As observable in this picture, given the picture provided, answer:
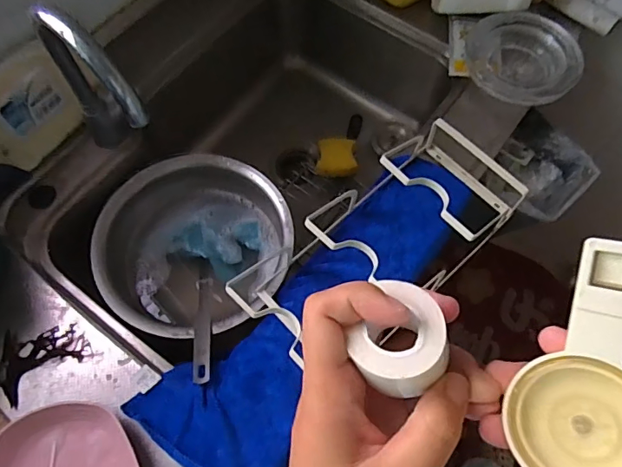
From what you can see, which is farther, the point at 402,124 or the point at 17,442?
the point at 402,124

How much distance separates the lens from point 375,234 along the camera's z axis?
2.231 feet

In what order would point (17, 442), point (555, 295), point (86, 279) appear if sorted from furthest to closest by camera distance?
1. point (555, 295)
2. point (86, 279)
3. point (17, 442)

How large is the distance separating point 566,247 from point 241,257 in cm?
108.6

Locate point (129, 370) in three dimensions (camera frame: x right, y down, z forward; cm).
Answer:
(-22.7, 17.1, 60.5)

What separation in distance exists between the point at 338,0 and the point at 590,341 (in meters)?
0.850

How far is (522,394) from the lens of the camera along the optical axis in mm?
221

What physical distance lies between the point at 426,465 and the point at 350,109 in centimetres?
87.6

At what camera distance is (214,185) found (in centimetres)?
84.4

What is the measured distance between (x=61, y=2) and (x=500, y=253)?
1.330 m

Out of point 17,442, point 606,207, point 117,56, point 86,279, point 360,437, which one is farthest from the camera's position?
point 606,207

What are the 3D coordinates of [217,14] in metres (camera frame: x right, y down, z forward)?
(-0.174, -0.406, 0.898)

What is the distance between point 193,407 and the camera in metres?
0.576

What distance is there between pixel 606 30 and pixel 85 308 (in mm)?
930

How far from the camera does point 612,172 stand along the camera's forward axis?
4.093 feet

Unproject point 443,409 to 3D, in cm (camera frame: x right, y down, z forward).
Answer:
(6.0, 7.9, 21.8)

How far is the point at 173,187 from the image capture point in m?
0.806

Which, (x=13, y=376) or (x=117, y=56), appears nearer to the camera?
(x=13, y=376)

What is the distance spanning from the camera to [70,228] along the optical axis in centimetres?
70.9

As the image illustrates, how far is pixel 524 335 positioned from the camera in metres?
1.460

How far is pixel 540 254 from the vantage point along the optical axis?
1.502 metres

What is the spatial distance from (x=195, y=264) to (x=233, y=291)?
0.283 meters

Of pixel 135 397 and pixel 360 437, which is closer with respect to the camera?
pixel 360 437
